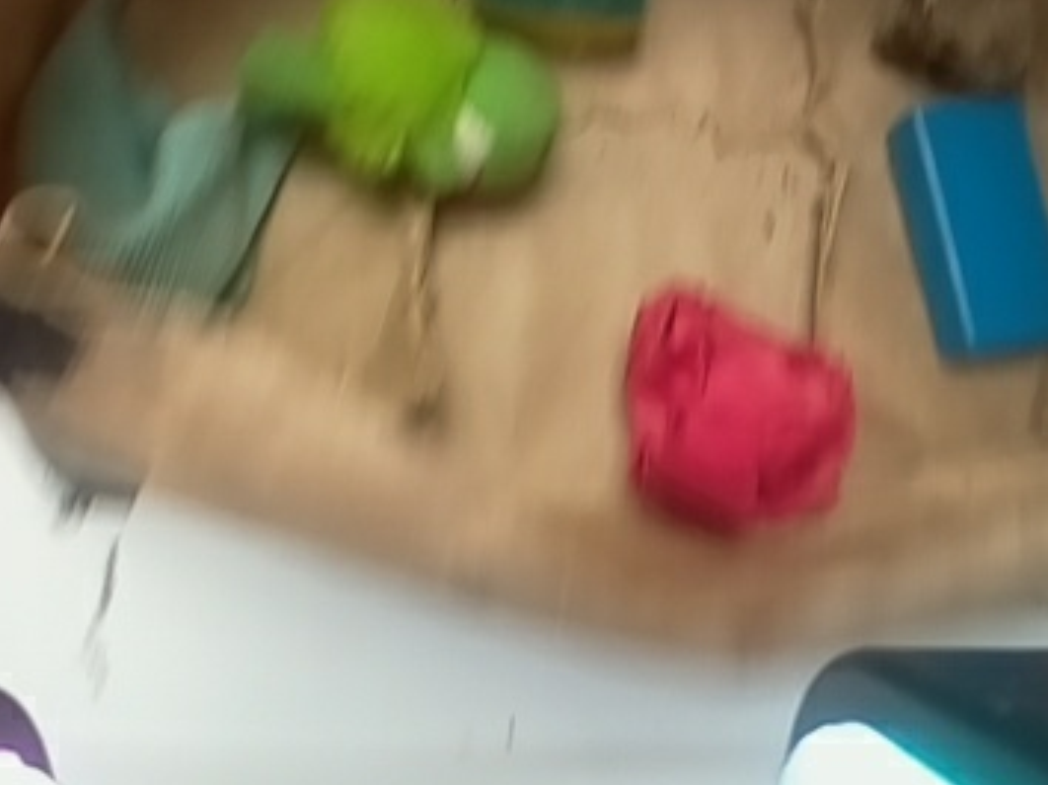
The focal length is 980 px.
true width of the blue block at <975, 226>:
34 mm.
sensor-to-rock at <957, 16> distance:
218 mm.
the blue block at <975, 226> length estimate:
64 mm.
